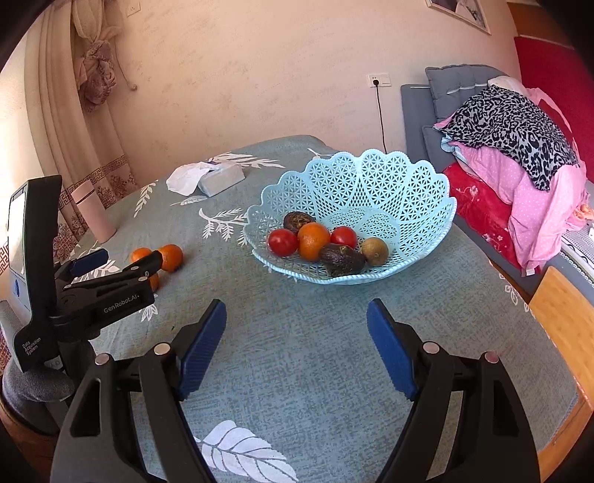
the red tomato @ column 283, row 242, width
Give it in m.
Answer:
Approximately 0.03 m.
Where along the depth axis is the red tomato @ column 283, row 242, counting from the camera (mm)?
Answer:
211 mm from the camera.
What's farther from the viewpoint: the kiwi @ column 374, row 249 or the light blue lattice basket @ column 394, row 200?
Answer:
The light blue lattice basket is the more distant one.
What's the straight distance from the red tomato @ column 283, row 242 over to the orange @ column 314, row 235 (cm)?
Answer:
Best guess: 3 cm.
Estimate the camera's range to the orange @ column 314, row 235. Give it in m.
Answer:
About 0.22 m from the camera.
